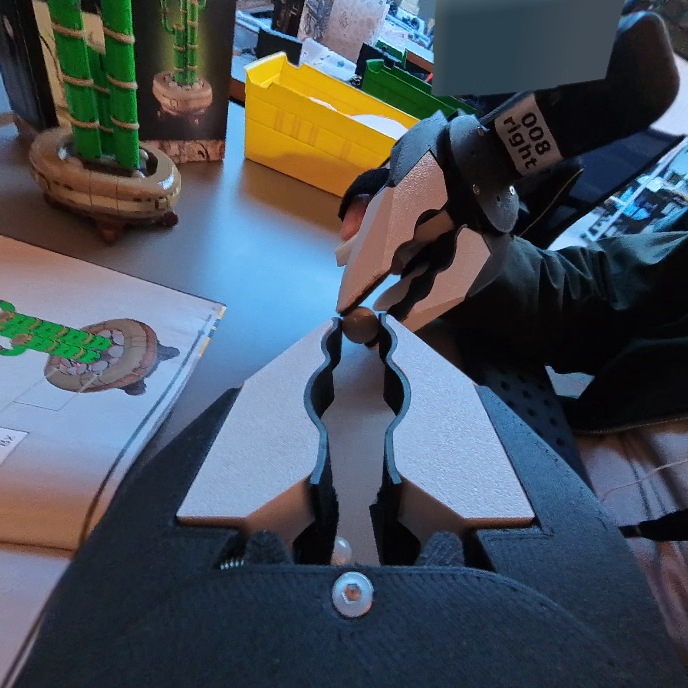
Q: Any idea how far the point at x=384, y=98 is from the point at x=368, y=69, in metres?
A: 0.061
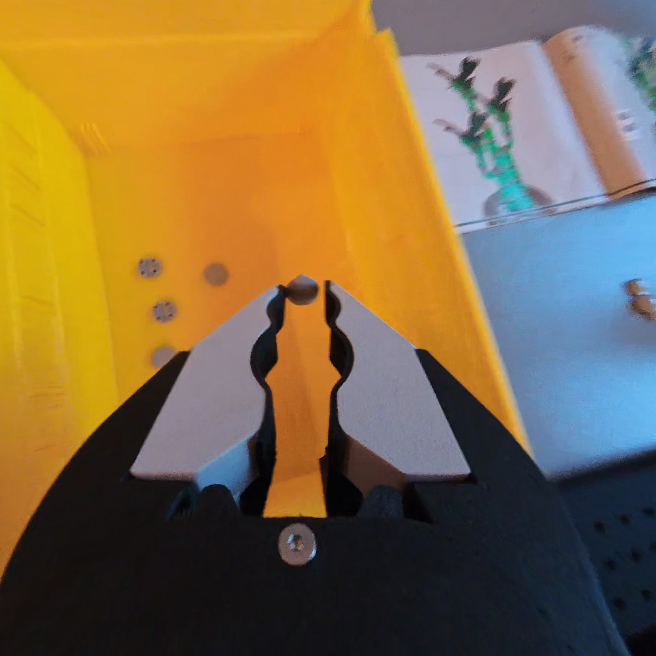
Q: Any idea how far the point at x=113, y=577 is from the point at x=652, y=407, in metres?
A: 0.393
